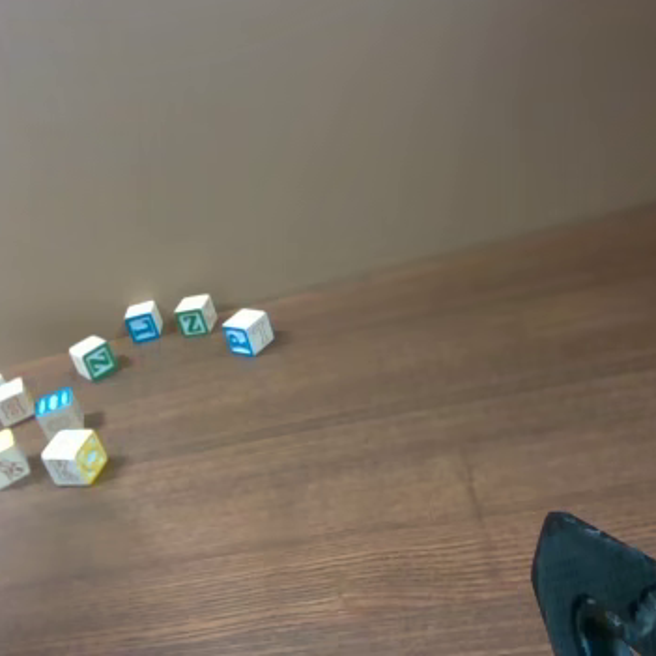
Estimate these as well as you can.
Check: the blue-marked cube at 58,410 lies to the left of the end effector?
Yes

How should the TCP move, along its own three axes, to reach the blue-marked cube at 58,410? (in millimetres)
151 millimetres left, 201 millimetres down, 343 millimetres forward

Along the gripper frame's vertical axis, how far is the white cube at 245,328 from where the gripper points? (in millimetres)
155 millimetres down

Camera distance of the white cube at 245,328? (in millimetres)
527 millimetres

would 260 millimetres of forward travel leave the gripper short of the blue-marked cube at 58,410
Yes

